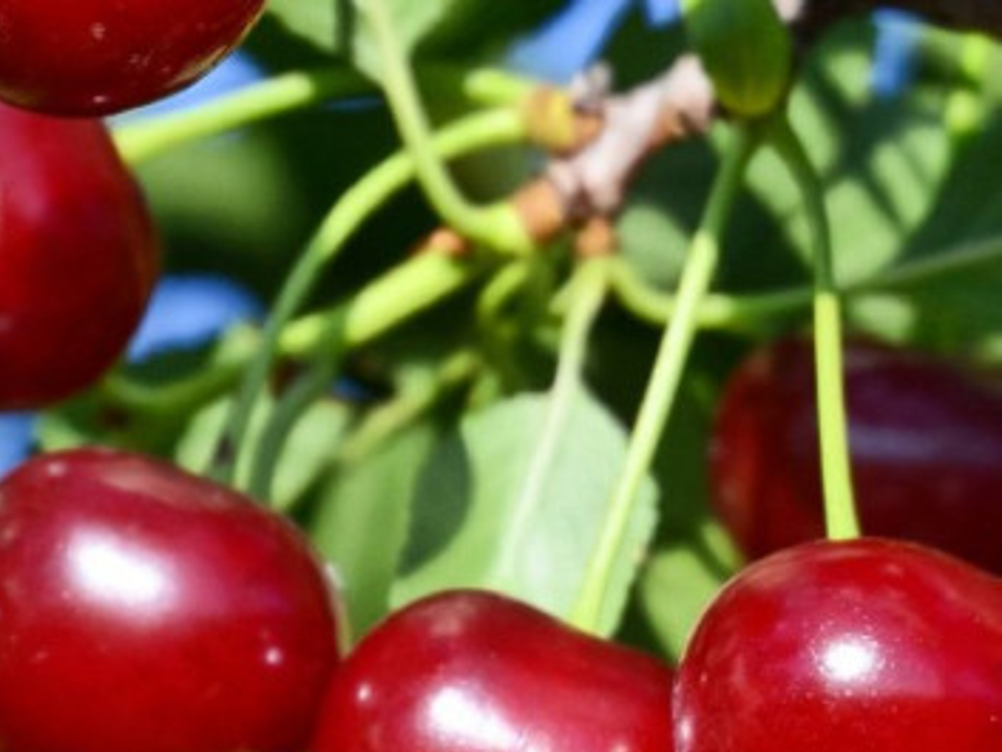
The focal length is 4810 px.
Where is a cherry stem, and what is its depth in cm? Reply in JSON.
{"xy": [662, 376], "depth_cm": 23.4}
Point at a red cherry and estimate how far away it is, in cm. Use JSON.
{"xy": [134, 634], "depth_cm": 22.7}
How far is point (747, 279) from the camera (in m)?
0.285
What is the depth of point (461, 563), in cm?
25.2
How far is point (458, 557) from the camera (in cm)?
25.2
